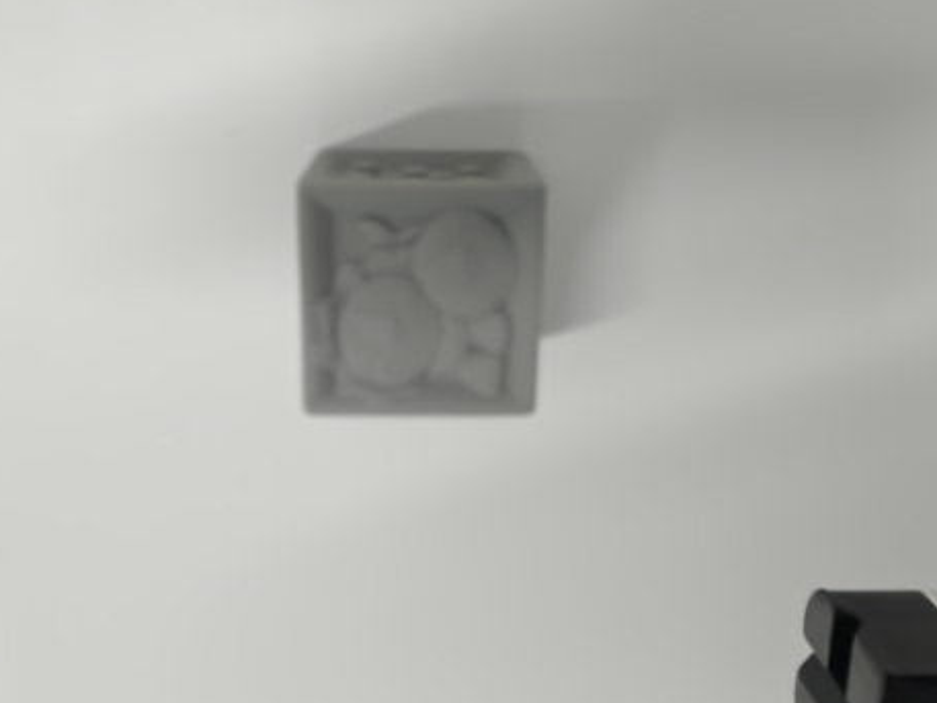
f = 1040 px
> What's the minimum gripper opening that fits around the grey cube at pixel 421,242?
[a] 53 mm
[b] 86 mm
[a] 53 mm
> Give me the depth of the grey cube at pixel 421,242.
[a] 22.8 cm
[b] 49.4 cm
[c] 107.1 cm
[a] 22.8 cm
